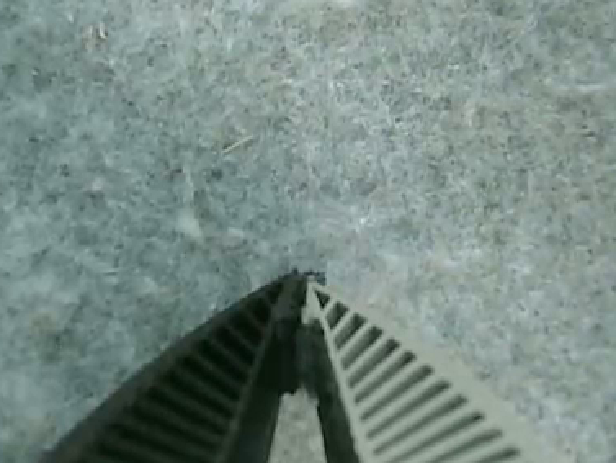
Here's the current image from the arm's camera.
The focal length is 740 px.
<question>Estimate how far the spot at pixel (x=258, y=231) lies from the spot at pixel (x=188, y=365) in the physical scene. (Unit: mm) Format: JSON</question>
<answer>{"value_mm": 38}</answer>
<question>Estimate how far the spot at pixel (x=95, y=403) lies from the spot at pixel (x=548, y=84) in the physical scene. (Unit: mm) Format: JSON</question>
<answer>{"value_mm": 102}</answer>
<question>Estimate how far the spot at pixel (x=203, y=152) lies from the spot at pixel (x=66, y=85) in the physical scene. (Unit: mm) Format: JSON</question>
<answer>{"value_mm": 29}</answer>
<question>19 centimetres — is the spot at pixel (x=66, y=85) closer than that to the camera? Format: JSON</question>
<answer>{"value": true}</answer>
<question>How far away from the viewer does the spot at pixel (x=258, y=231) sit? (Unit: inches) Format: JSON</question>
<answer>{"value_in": 5.4}</answer>
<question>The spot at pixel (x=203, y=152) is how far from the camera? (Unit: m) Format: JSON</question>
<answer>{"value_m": 0.139}</answer>
